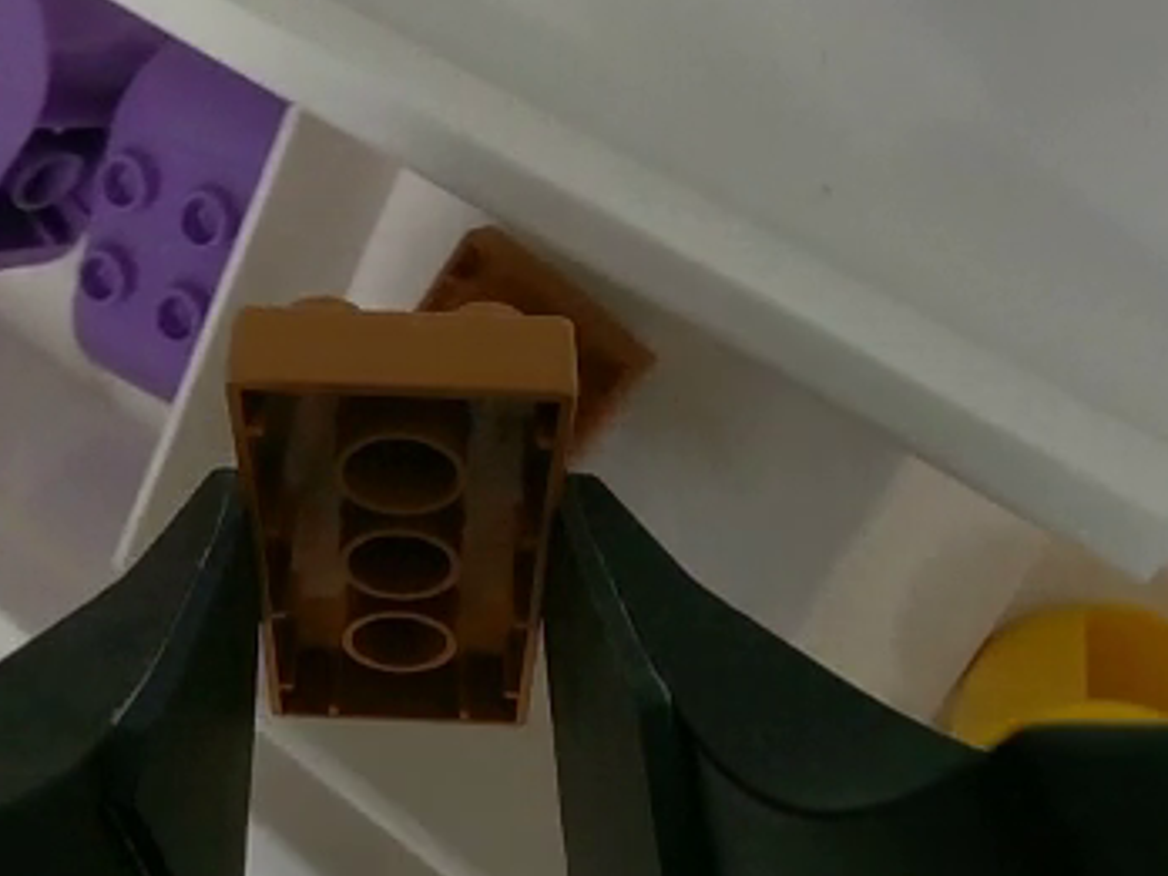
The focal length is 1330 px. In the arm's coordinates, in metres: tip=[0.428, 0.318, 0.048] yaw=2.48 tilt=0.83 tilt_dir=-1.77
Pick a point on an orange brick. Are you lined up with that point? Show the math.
Orange brick: pixel (407, 508)
Spot straight below the gripper: (405, 496)
Gap right in the image ≈ 0.008 m
Gap up in the image ≈ 0.004 m
Image right, in the arm's axes = (cos(yaw), sin(yaw)) = (cos(2.48), sin(2.48)) = (-0.789, 0.614)
Image up, in the arm's axes = (-sin(yaw), cos(yaw)) = (-0.614, -0.789)
Move = gap right × image right + gap up × image up = 0.008 × (-0.789, 0.614) + 0.004 × (-0.614, -0.789) = (-0.009, 0.002) m
Goal = tip + move = (0.428, 0.318) + (-0.009, 0.002) = (0.419, 0.320) m
Distance to move = √((-0.009)² + 0.002²) = 0.009 m
Lined up (within 0.02 m)? 0.009 < 0.02, so yes
